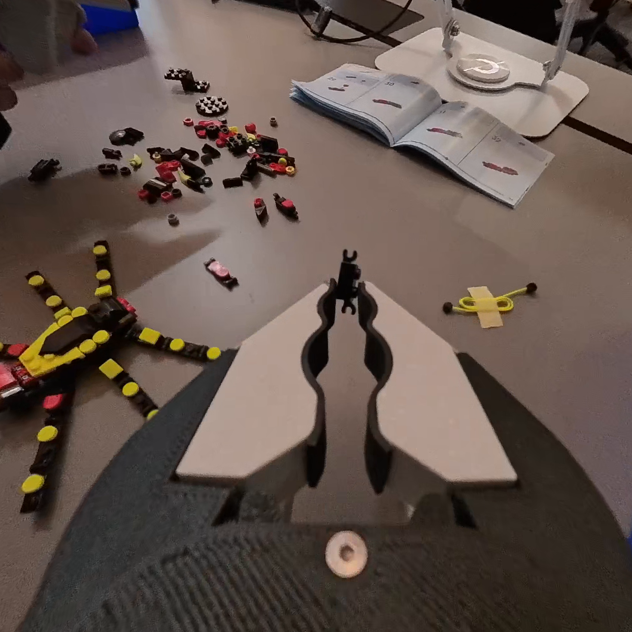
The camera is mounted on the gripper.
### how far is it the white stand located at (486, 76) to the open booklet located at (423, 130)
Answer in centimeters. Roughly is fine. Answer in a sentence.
Between the white stand located at (486, 76) and the open booklet located at (423, 130), the distance is 14 cm.

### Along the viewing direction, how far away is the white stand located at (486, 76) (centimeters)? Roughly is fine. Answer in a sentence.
The camera sees the white stand located at (486, 76) at a depth of 38 cm.

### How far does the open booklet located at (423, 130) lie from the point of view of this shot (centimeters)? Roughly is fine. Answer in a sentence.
The estimated depth of the open booklet located at (423, 130) from the camera is 33 cm.

